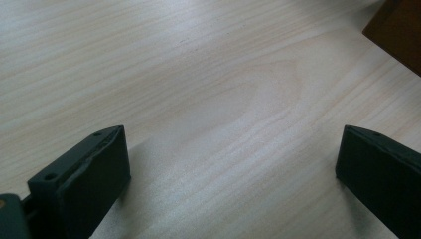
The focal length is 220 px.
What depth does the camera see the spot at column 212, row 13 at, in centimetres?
From the viewpoint of this photo, the spot at column 212, row 13 is 14.7 cm away.
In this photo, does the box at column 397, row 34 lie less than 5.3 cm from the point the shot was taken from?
No.
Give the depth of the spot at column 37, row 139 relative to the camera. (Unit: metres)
The spot at column 37, row 139 is at a depth of 0.106 m.
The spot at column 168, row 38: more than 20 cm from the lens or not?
No.
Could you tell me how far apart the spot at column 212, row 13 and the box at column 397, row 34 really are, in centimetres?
The distance separating the spot at column 212, row 13 and the box at column 397, row 34 is roughly 11.0 cm.
